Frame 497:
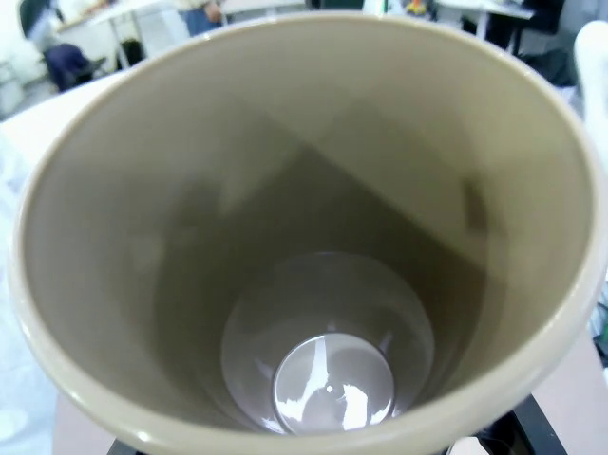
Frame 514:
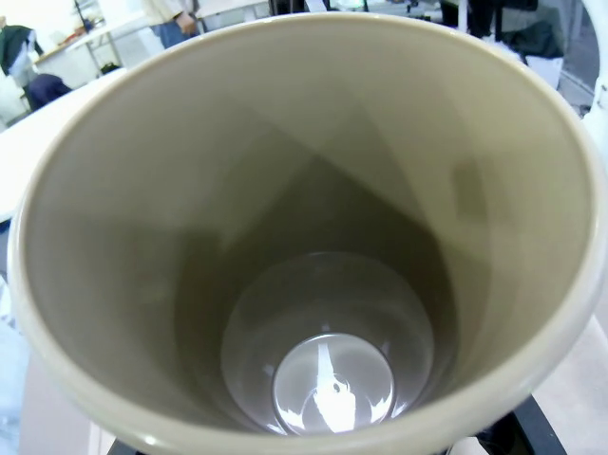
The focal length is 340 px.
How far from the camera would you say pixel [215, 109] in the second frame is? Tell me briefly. Approximately 0.10 m.
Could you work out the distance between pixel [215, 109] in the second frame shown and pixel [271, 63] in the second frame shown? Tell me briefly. Around 0.02 m.
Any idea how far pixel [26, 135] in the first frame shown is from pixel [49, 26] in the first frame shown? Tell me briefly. Straight line: 3.88 m.
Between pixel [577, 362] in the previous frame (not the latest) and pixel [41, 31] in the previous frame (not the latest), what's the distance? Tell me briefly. My estimate is 5.05 m.
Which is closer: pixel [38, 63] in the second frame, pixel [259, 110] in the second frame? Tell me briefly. Closer: pixel [259, 110] in the second frame
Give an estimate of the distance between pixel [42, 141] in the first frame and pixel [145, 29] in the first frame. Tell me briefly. approx 2.82 m
